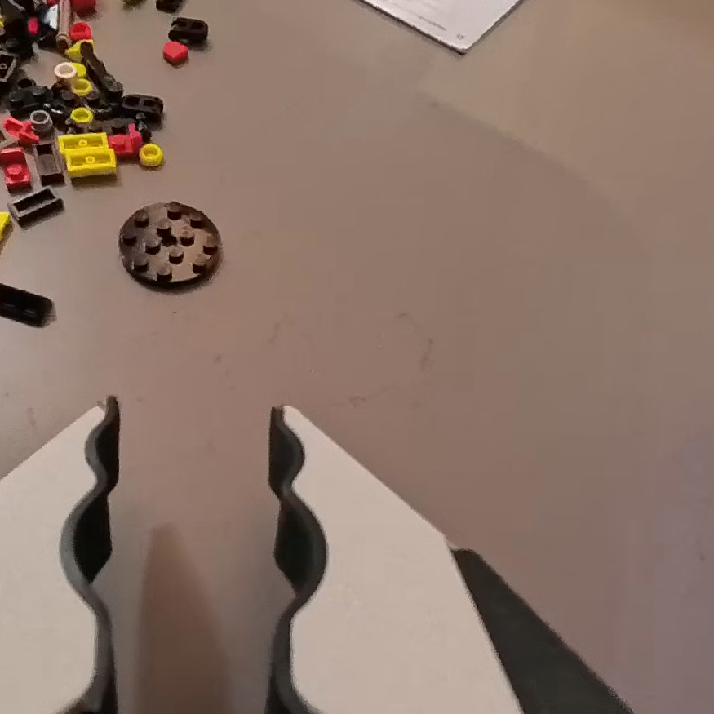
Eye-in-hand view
The vector from the surface at (265, 320) to the surface at (689, 30) has a length of 231 millimetres.
Along the camera's viewing axis, the surface at (592, 20) is 323 millimetres out.
Seen from the camera, the surface at (320, 178) lies at a depth of 242 millimetres.
The camera depth at the surface at (113, 590) is 146 millimetres.
